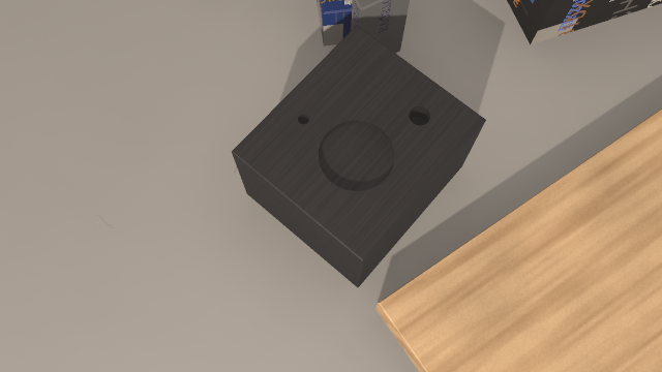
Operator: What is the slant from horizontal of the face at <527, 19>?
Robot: 90°
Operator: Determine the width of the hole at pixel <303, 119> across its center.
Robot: 0.4cm
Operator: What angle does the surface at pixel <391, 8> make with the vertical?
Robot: 0°
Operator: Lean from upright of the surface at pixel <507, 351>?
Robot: 90°
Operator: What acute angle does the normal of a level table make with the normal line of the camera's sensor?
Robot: 20°
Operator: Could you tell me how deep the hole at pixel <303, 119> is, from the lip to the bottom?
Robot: 0.3cm
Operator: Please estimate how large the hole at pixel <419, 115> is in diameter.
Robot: 0.8cm
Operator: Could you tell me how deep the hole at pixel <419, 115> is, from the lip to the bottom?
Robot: 0.9cm
